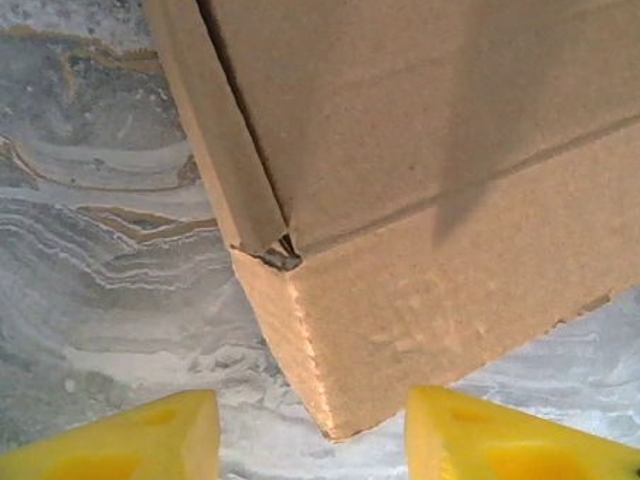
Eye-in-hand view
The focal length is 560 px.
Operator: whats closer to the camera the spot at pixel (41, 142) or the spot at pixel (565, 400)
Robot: The spot at pixel (41, 142).
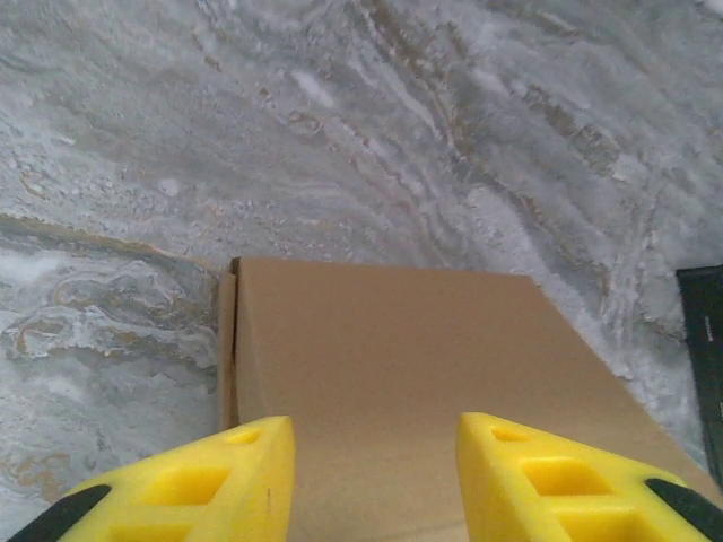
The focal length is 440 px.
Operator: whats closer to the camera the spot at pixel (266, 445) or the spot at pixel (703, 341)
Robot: The spot at pixel (266, 445).
